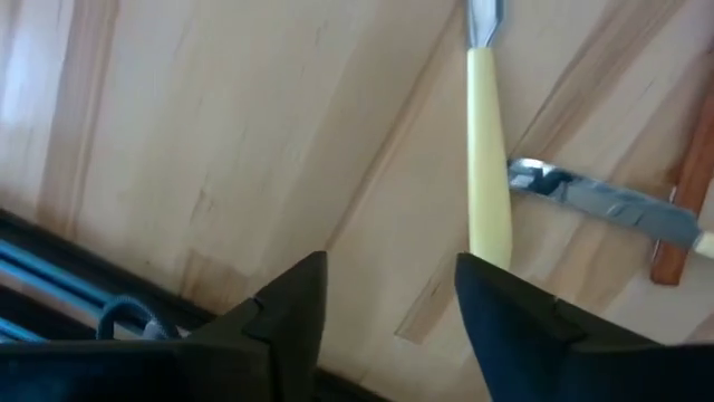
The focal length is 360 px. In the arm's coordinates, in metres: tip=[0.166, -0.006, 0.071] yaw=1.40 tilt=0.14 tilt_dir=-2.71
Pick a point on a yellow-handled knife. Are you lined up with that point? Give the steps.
Yellow-handled knife: pixel (489, 168)
Where the gripper would land: (392, 207)
Offset right in the image ≈ 0.045 m
Offset up in the image ≈ 0.021 m
Image right, in the arm's axes = (cos(yaw), sin(yaw)) = (cos(1.40), sin(1.40)) = (0.170, 0.985)
Image up, in the arm's axes = (-sin(yaw), cos(yaw)) = (-0.985, 0.170)
Move = offset right × image right + offset up × image up = 0.045 × (0.170, 0.985) + 0.021 × (-0.985, 0.170) = (-0.013, 0.048) m
Target = tip + move = (0.166, -0.006) + (-0.013, 0.048) = (0.153, 0.042) m
Distance to move = √((-0.013)² + 0.048²) = 0.050 m
Lined up (within 0.02 m)? 0.050 ≥ 0.02, so no
